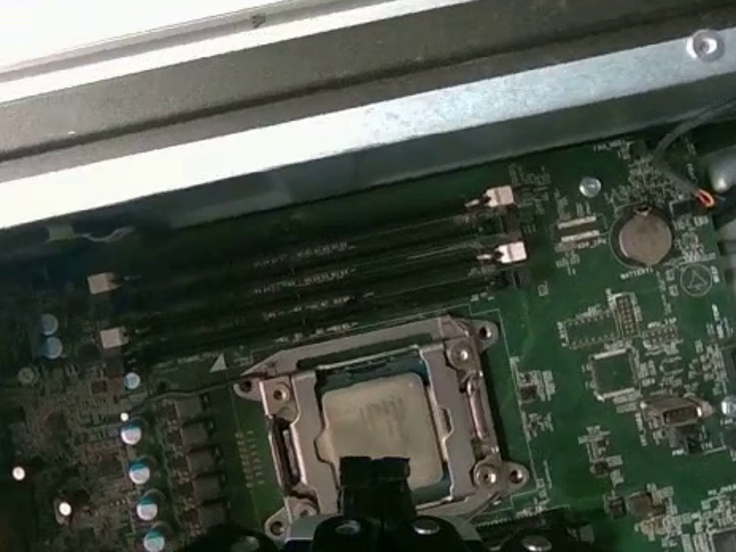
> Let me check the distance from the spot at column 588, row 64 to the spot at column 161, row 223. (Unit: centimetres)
17.6cm
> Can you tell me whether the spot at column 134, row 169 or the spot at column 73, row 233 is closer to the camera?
The spot at column 134, row 169
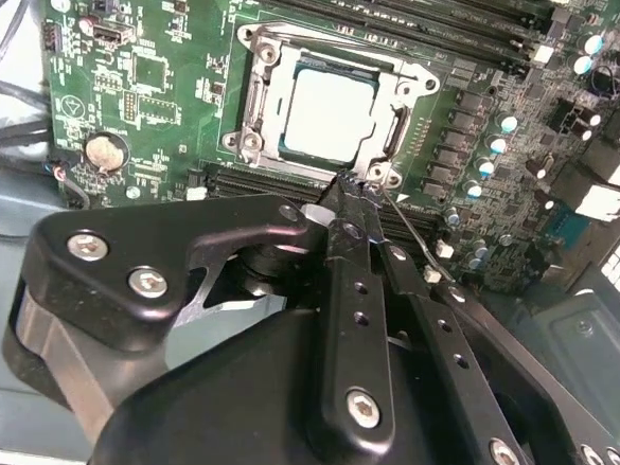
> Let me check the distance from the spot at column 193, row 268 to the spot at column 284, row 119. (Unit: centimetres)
14.7cm
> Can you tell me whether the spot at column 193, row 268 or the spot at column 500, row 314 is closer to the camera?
The spot at column 193, row 268
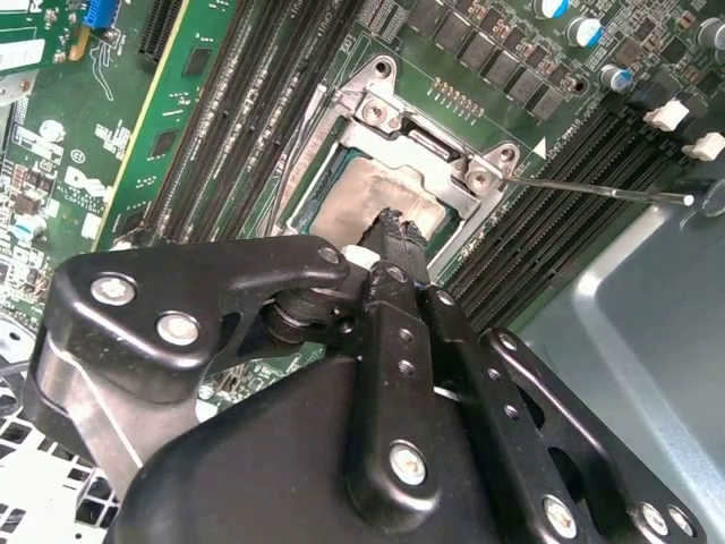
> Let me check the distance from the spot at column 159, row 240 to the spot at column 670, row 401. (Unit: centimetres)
19.4cm
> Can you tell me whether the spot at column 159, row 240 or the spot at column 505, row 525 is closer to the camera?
The spot at column 505, row 525
